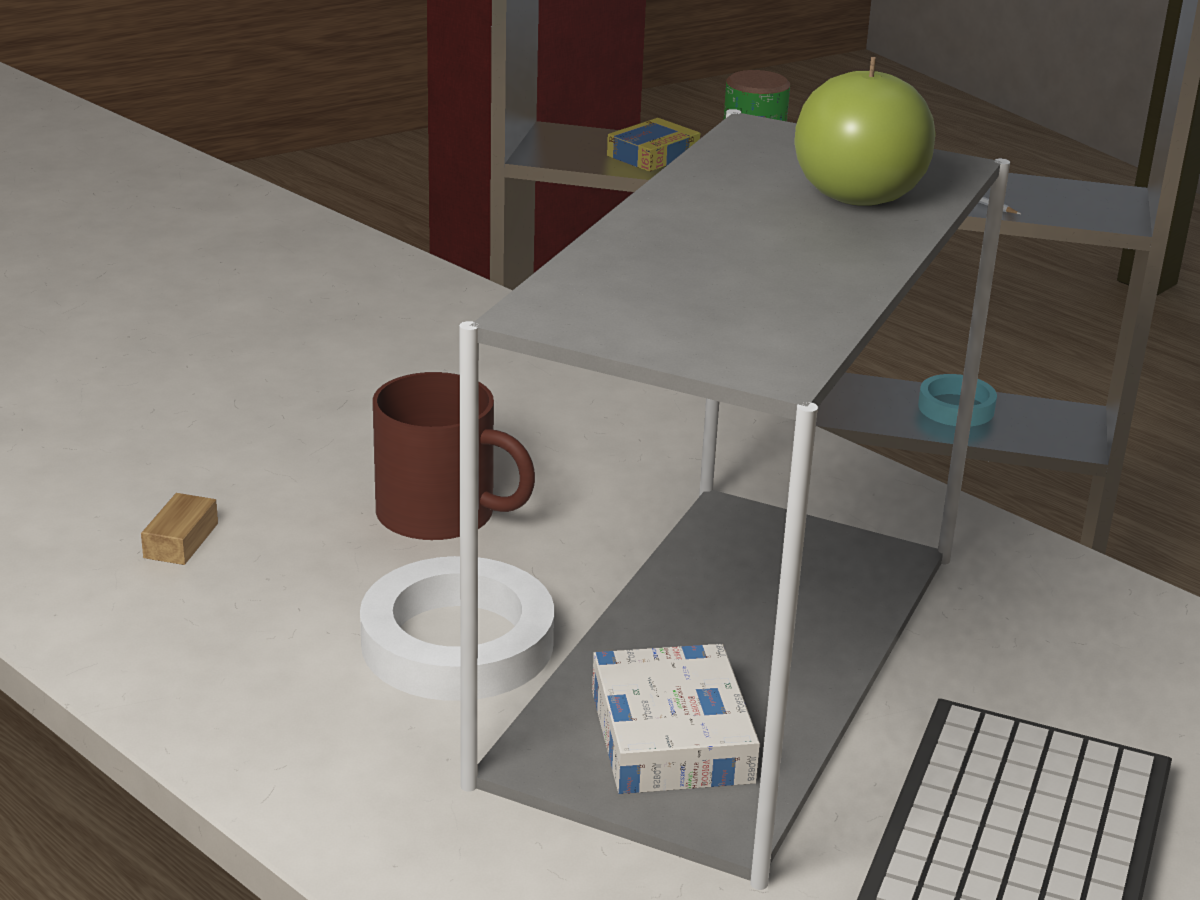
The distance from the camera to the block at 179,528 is 118cm.
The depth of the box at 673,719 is 101cm.
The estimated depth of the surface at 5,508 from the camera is 123cm.
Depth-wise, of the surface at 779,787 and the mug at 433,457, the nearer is the surface at 779,787.
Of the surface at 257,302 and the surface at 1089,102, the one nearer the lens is the surface at 257,302.
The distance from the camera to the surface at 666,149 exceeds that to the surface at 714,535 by 100cm.
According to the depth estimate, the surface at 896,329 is 326cm from the camera.
